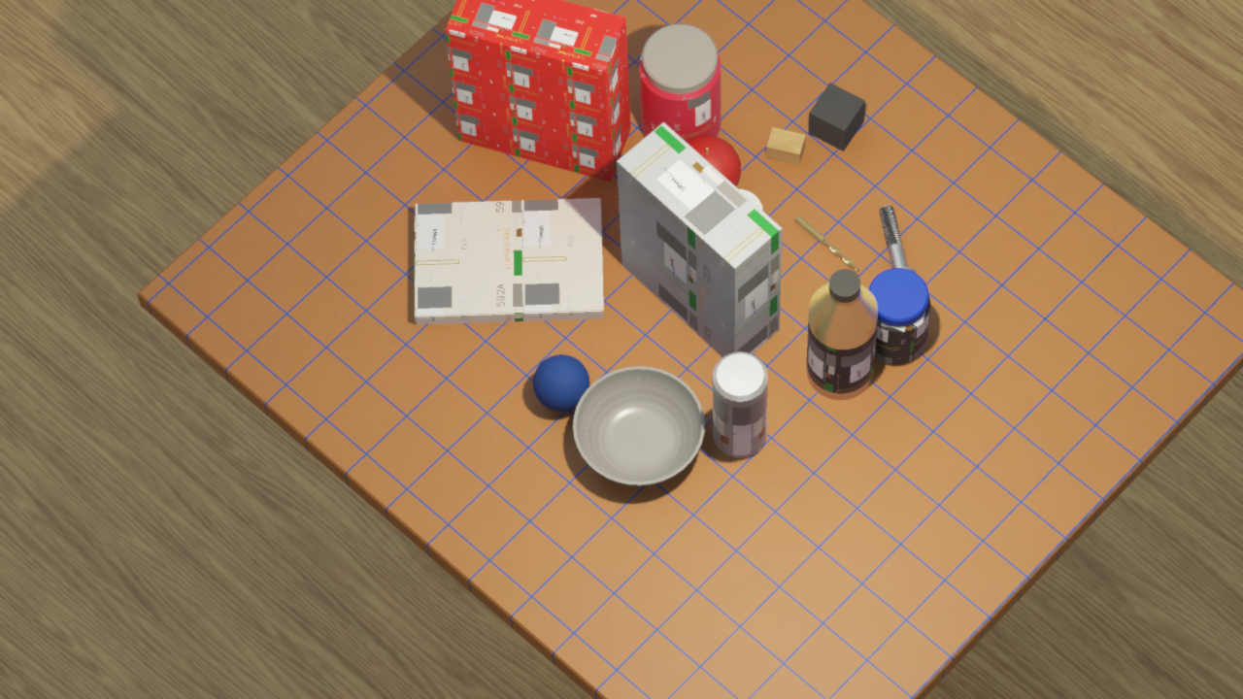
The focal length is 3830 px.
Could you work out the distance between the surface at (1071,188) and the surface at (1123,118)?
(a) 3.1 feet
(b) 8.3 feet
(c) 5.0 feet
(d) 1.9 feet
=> a
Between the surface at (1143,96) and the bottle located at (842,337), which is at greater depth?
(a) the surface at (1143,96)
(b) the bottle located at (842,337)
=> a
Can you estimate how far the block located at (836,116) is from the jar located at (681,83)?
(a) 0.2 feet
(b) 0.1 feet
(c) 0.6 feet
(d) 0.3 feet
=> c
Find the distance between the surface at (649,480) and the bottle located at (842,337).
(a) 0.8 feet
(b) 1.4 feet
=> a
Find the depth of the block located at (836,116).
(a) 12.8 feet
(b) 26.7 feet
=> a
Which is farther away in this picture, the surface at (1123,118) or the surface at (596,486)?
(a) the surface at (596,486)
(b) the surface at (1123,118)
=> b
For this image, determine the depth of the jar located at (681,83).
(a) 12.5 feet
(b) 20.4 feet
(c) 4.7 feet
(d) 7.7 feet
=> a
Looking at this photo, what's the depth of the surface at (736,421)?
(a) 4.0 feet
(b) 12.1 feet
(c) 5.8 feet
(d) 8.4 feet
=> b
